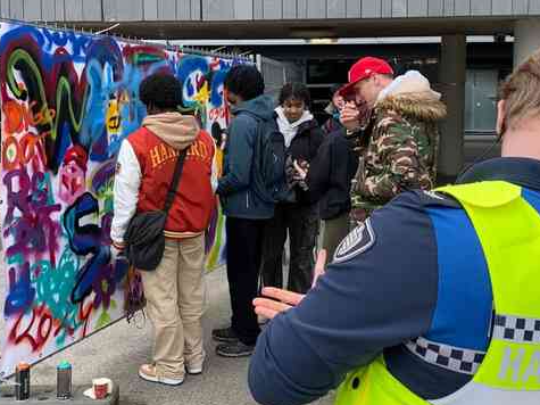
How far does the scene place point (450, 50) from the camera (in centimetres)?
1530

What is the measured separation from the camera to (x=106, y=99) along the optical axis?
455 centimetres

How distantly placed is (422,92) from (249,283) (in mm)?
1788

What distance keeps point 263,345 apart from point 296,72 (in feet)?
43.9

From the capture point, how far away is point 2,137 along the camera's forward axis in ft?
12.1

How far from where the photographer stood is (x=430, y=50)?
21623 mm

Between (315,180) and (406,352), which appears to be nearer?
(406,352)

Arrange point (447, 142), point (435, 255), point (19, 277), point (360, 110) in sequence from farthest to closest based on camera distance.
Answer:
1. point (447, 142)
2. point (360, 110)
3. point (19, 277)
4. point (435, 255)

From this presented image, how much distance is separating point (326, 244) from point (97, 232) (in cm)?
147

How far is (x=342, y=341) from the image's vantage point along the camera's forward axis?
120cm

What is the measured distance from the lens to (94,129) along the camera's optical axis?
4440mm

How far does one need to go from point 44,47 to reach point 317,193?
2023 millimetres

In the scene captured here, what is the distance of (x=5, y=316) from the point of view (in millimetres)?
3838

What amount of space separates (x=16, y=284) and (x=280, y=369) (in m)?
2.91

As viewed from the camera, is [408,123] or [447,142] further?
[447,142]

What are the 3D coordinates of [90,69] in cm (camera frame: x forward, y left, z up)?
(436, 102, 75)

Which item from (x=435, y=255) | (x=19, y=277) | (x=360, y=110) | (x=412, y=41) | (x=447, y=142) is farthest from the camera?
(x=412, y=41)

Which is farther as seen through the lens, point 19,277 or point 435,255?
point 19,277

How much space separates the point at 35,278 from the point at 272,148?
1884 millimetres

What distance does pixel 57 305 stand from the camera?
421 cm

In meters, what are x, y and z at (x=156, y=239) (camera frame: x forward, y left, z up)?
(4.27, 0.63, -0.21)

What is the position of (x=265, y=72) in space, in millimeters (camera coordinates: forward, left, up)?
(9482, 56, 1608)

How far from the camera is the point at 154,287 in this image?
4418mm
